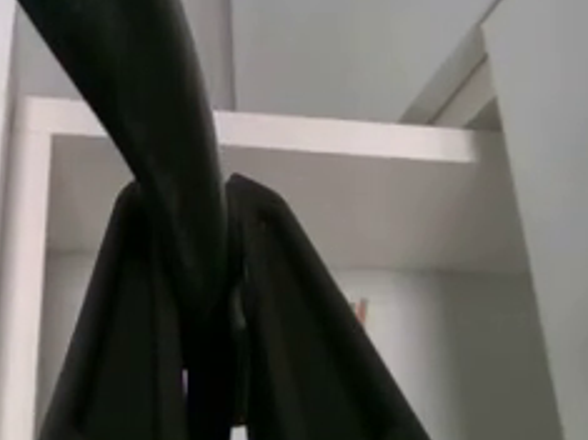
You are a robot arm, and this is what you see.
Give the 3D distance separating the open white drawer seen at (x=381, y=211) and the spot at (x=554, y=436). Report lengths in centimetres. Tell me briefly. Roughly 16.4 centimetres in a straight line.
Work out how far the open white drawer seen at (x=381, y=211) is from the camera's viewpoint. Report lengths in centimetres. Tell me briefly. Estimated at 44.2 centimetres.
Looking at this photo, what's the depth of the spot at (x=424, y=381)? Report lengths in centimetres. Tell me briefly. Approximately 48.2 centimetres.
